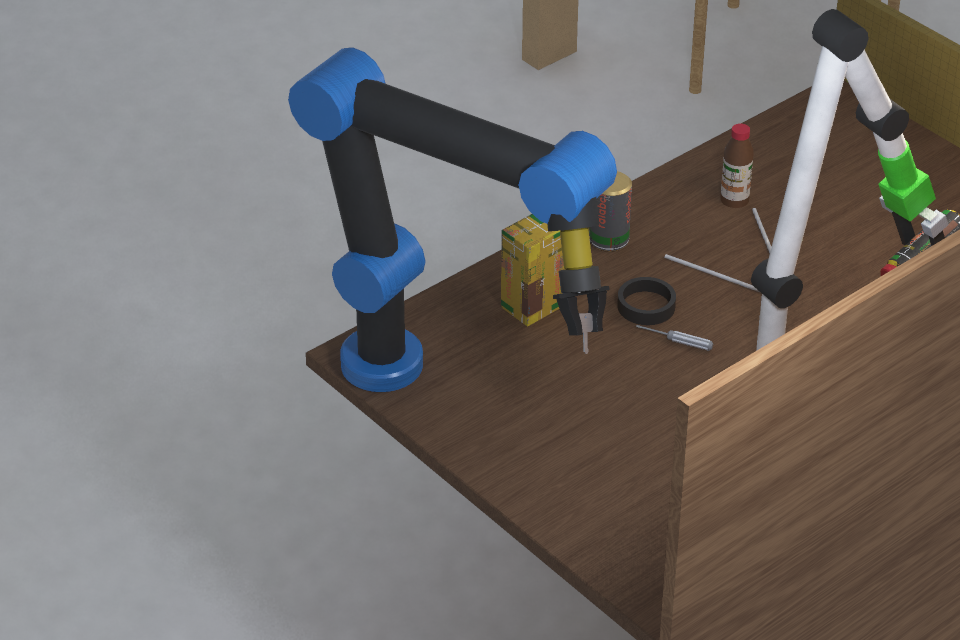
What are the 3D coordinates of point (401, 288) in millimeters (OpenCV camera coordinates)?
(-116, -47, 3502)

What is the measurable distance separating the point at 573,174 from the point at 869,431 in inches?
21.15

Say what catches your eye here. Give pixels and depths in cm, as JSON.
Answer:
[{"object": "screwdriver", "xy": [684, 339], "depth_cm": 367.1}, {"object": "bottle", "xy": [737, 168], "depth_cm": 389.8}]

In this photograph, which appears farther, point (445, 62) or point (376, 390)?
point (445, 62)

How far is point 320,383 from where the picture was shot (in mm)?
4626

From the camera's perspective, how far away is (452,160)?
3.312m

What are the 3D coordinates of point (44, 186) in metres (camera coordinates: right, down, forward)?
(-0.945, -0.290, 5.118)

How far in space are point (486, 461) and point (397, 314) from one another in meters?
0.262

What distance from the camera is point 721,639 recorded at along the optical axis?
3251 millimetres

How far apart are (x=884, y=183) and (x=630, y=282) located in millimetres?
449

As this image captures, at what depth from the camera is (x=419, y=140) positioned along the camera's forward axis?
3308 mm

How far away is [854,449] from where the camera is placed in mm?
3229

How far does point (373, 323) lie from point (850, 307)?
81.3 centimetres

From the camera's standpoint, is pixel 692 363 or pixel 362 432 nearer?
pixel 692 363

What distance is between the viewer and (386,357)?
3581mm

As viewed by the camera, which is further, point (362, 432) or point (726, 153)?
point (362, 432)

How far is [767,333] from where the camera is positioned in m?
3.529

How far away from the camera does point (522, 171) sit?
3279mm
